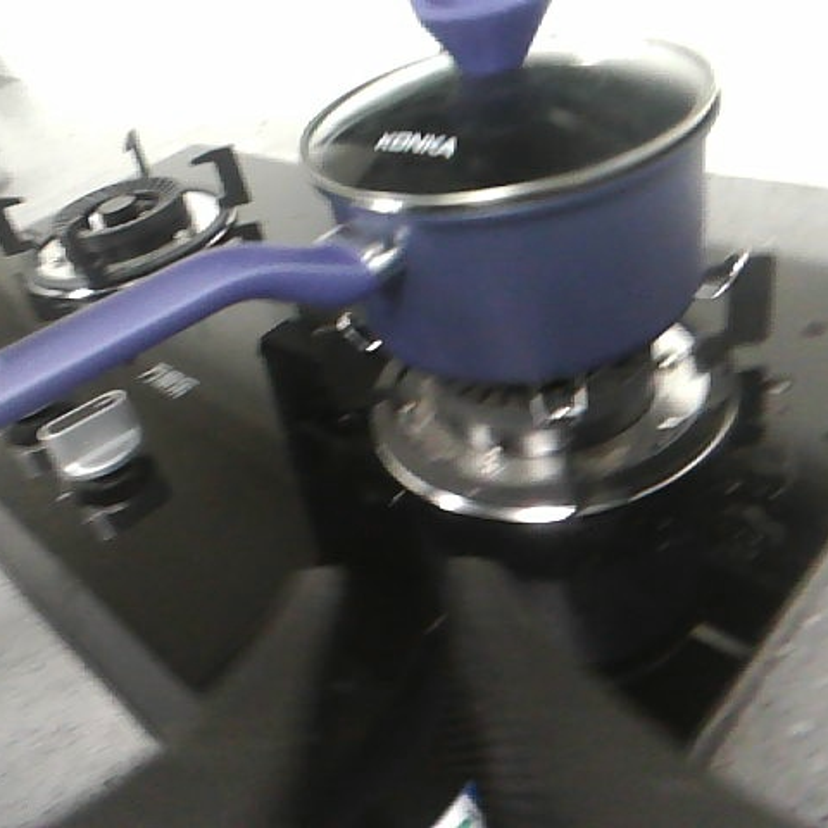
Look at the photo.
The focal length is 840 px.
For the hand to aim right at the pot at (514, 194), up or down according to its camera?
=> Up
how far in front of the tool tip is the pot at (514, 194), along the approach
A rough figure will do.
=> 198 mm
Operator check: the pot at (514, 194) left or right of TCP?
=> Right
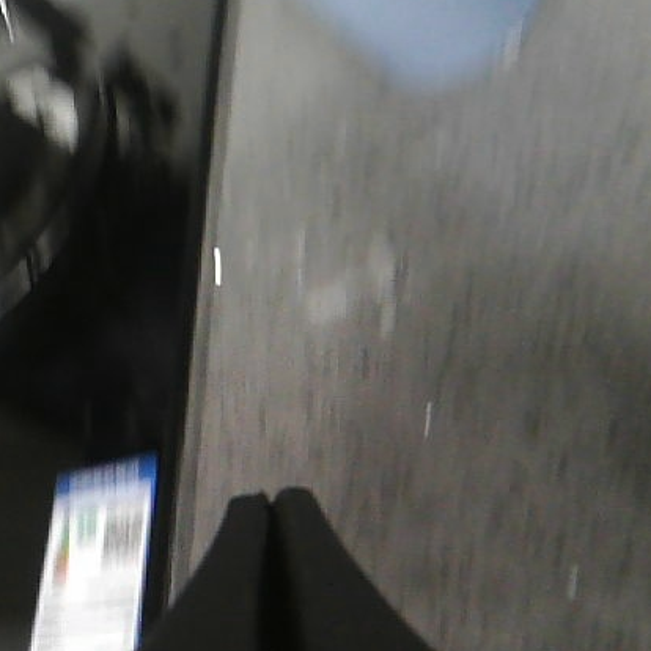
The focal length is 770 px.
For the hand to aim right at the light-blue cup, up or down according to its camera?
=> Up
how far in front of the tool tip is the light-blue cup, along the approach
A rough figure will do.
=> 138 mm
Operator check: the light-blue cup left or right of TCP?
=> Right
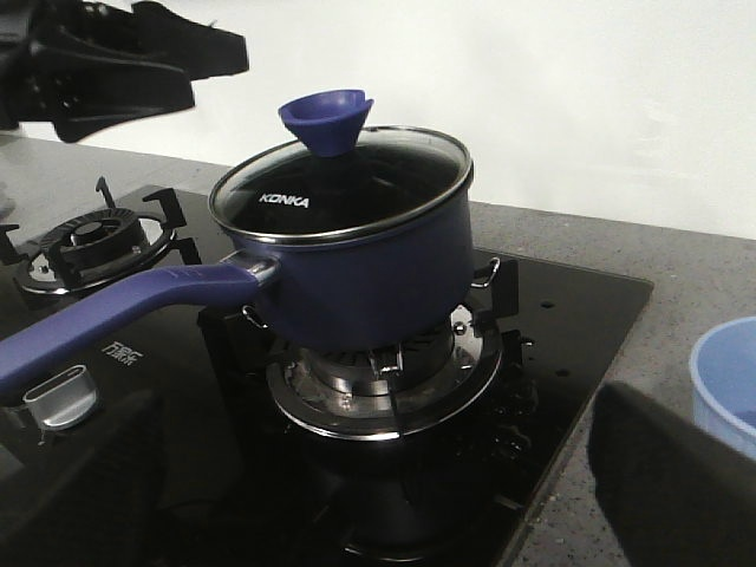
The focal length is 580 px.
how far in front of the tool tip is the pot at (352, 241), along the approach
A rough figure will do.
=> 194 mm
Operator check: the pot at (352, 241) left or right of TCP?
=> Left
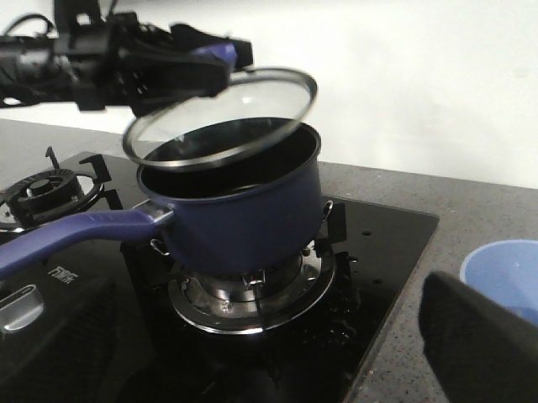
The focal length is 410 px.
how far in front of the tool tip is the light-blue cup, along the approach
A rough figure will do.
=> 145 mm
Operator check: the light-blue cup left or right of TCP?
=> Right
